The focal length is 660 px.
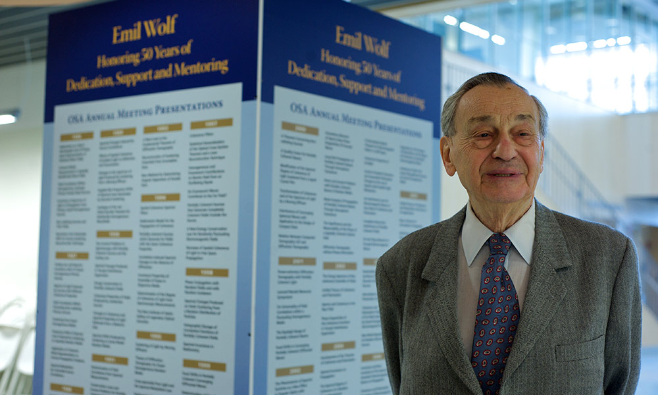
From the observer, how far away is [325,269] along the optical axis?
134 inches

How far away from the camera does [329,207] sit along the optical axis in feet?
11.3

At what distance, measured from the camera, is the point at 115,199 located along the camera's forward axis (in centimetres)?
353

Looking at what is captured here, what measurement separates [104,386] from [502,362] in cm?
250

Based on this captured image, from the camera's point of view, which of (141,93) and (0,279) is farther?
(0,279)

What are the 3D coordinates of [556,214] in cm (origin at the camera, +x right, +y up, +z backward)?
(62, -5, -179)

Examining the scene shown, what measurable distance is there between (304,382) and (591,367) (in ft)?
6.20

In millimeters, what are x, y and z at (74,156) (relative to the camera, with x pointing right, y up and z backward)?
(-1428, 230, -3686)

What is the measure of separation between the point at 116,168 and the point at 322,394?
161 centimetres

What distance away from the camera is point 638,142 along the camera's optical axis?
46.9ft

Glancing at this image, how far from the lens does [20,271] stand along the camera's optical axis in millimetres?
9453

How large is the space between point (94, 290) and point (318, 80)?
1.65 metres

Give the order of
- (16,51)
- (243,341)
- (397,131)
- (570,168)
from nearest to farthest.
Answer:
(243,341) → (397,131) → (16,51) → (570,168)

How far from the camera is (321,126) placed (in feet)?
11.3

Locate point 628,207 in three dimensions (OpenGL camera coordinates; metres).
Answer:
(6.73, -0.23, -14.77)

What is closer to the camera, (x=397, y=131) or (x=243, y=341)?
(x=243, y=341)

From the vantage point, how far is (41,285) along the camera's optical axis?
3.73 meters

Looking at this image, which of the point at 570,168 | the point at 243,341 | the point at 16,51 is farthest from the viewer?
the point at 570,168

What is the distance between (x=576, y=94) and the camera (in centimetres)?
1437

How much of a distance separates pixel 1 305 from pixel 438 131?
735 cm

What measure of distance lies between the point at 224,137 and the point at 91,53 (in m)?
1.10

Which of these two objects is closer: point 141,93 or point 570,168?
point 141,93

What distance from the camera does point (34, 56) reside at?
956 centimetres
